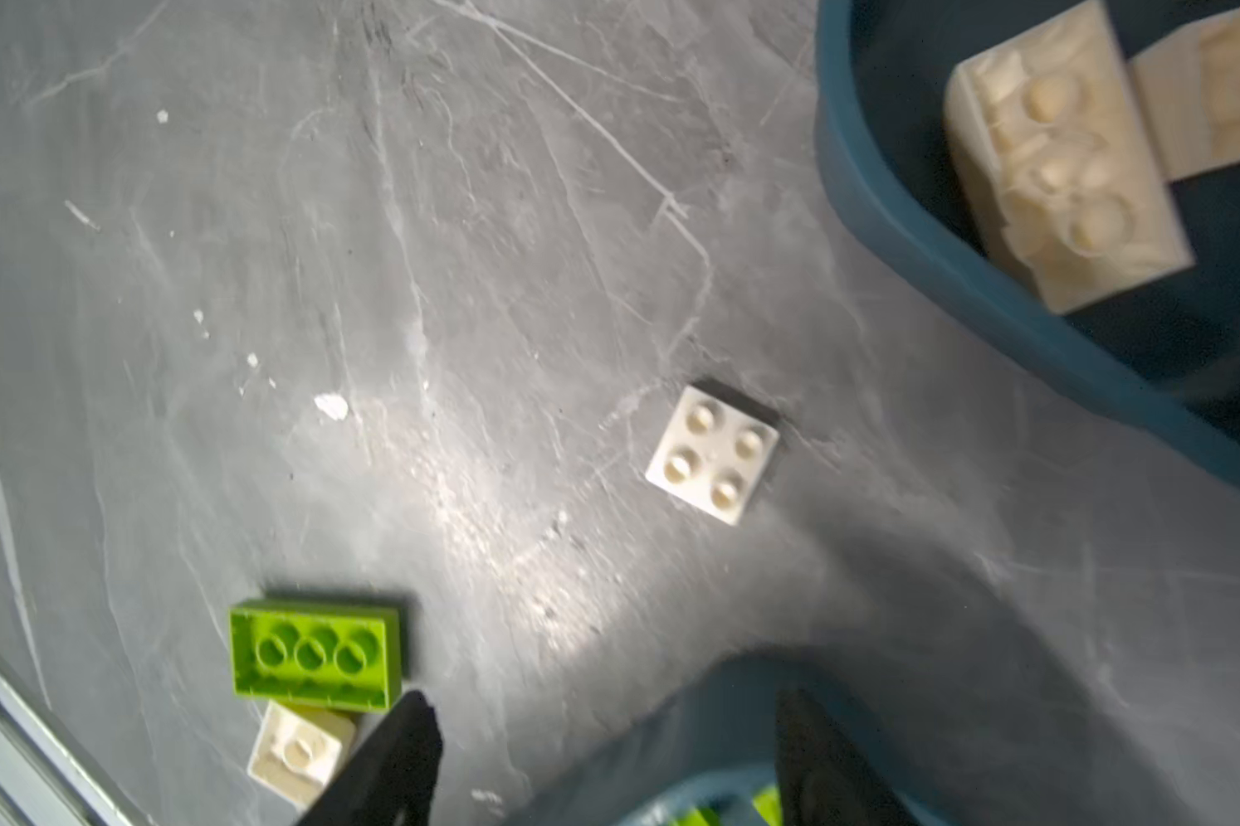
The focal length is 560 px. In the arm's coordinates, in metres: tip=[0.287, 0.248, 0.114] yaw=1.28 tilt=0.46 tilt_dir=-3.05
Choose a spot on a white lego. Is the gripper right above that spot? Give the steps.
White lego: pixel (714, 452)
Spot straight below the gripper: (640, 544)
Error right in the picture ≈ 0.024 m
Error up in the picture ≈ 0.031 m
Picture right, in the arm's axes = (cos(yaw), sin(yaw)) = (cos(1.28), sin(1.28)) = (0.287, 0.958)
Picture up, in the arm's axes = (-sin(yaw), cos(yaw)) = (-0.958, 0.287)
Move = error right * picture right + error up * picture up = 0.024 * (0.287, 0.958) + 0.031 * (-0.958, 0.287) = (-0.023, 0.032) m
New position = tip + move = (0.287, 0.248) + (-0.023, 0.032) = (0.264, 0.280) m
Distance to move = sqrt((-0.023)^2 + 0.032^2) = 0.039 m
Lined up (within 0.02 m)? 0.039 >= 0.02, so no
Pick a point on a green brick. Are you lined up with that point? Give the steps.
Green brick: pixel (310, 653)
Spot straight below the gripper: (640, 544)
Error right in the picture ≈ -0.122 m
Error up in the picture ≈ -0.043 m
Picture right, in the arm's axes = (cos(yaw), sin(yaw)) = (cos(1.28), sin(1.28)) = (0.287, 0.958)
Picture up, in the arm's axes = (-sin(yaw), cos(yaw)) = (-0.958, 0.287)
Move = error right * picture right + error up * picture up = -0.122 * (0.287, 0.958) + (-0.043) * (-0.958, 0.287) = (0.006, -0.129) m
New position = tip + move = (0.287, 0.248) + (0.006, -0.129) = (0.293, 0.119) m
Distance to move = sqrt(0.006^2 + (-0.129)^2) = 0.129 m
Lined up (within 0.02 m)? 0.129 >= 0.02, so no
